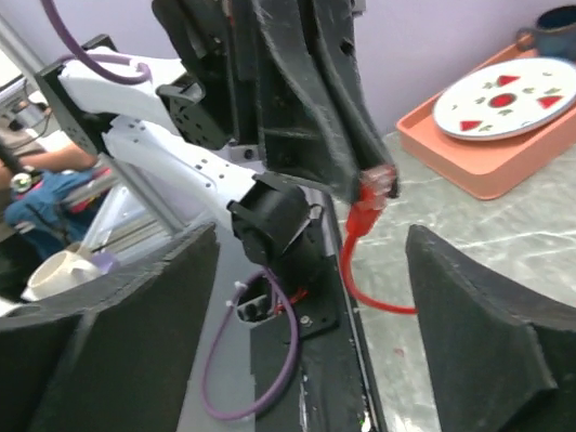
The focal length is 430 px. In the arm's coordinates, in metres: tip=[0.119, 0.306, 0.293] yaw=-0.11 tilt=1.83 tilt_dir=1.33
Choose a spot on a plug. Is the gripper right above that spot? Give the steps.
Plug: pixel (377, 187)
Spot straight below the gripper: below the image
Offset right in the image ~ 0.025 m
Offset up in the image ~ 0.024 m
Image right, in the arm's axes = (cos(yaw), sin(yaw)) = (cos(-0.11), sin(-0.11)) = (0.994, -0.110)
Image up, in the arm's axes = (-sin(yaw), cos(yaw)) = (0.110, 0.994)
Move = offset right * image right + offset up * image up = 0.025 * (0.994, -0.110) + 0.024 * (0.110, 0.994) = (0.027, 0.021) m
Target = tip + move = (0.119, 0.306) + (0.027, 0.021) = (0.146, 0.327) m
Length of the move = sqrt(0.027**2 + 0.021**2) = 0.034 m
Lined up (within 0.02 m)? 0.034 >= 0.02, so no
